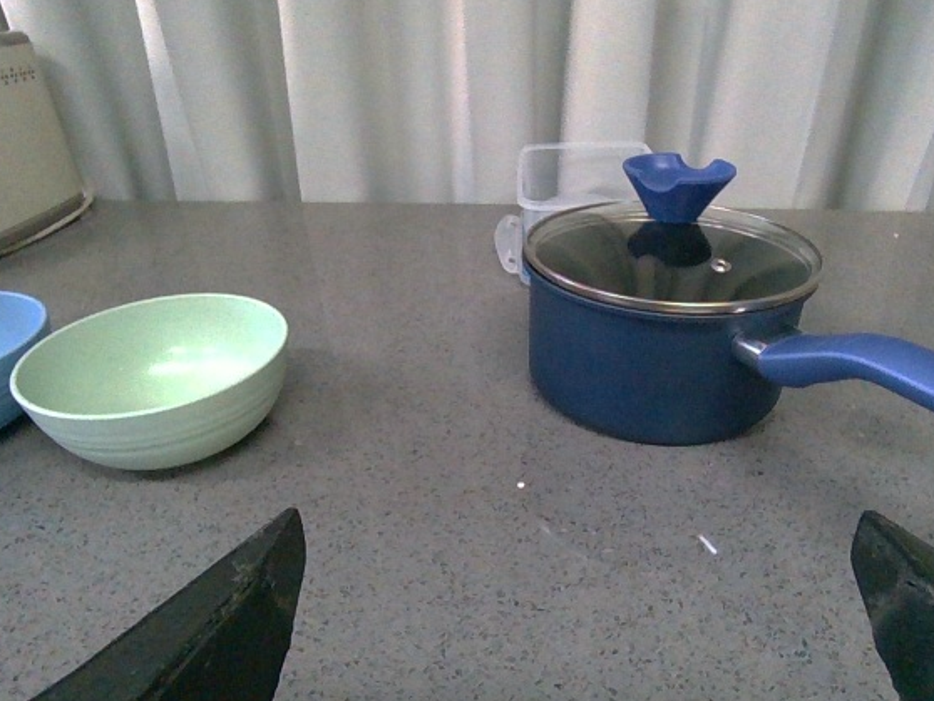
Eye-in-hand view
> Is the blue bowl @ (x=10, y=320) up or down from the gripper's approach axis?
down
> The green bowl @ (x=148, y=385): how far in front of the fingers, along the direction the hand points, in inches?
~10.7 in
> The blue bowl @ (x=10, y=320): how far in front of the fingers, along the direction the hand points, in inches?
~11.5 in
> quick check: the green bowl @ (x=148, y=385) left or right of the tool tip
left
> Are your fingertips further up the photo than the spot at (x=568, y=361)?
no
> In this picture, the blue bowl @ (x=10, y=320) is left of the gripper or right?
left
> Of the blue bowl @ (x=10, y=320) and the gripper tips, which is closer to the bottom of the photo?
the gripper tips
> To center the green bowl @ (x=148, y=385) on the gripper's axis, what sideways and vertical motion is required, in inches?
9.1 in to the left; 5.4 in down
